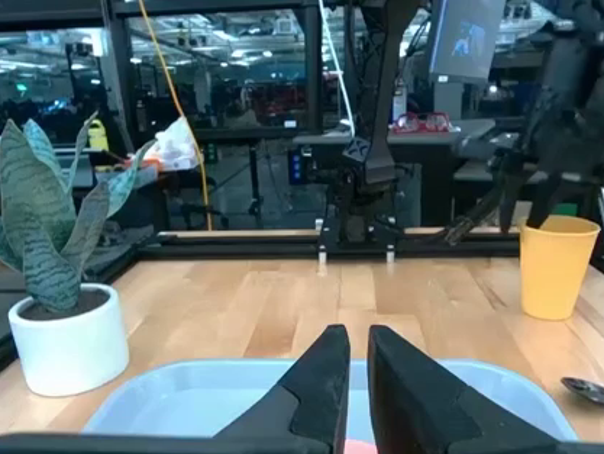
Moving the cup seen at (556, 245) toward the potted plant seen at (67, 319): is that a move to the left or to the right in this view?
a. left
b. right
a.

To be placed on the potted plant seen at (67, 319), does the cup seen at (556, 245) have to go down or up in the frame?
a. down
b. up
a.

